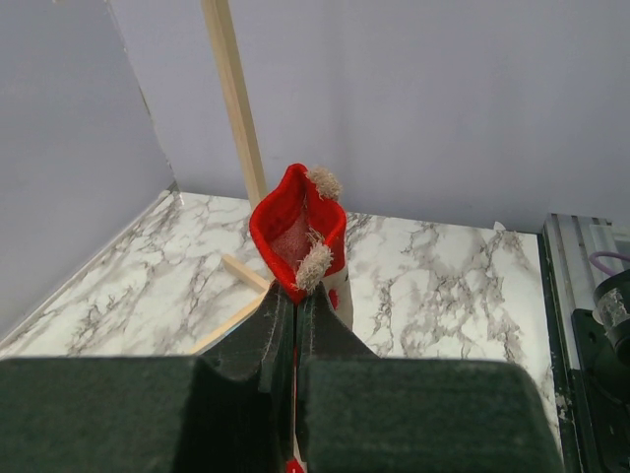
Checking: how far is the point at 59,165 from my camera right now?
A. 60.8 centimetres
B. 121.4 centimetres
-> A
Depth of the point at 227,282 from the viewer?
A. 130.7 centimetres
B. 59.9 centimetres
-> B
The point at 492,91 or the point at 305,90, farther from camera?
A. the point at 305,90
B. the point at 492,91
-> A
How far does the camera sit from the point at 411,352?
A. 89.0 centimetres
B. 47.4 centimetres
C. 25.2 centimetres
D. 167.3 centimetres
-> B
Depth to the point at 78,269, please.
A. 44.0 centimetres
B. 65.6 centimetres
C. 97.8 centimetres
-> B
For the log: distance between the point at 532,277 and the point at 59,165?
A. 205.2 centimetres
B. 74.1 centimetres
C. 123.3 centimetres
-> B
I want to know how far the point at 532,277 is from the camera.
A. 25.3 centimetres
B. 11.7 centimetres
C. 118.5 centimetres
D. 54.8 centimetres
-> D
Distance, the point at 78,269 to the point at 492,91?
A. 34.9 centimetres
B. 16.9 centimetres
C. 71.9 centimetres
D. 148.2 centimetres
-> C
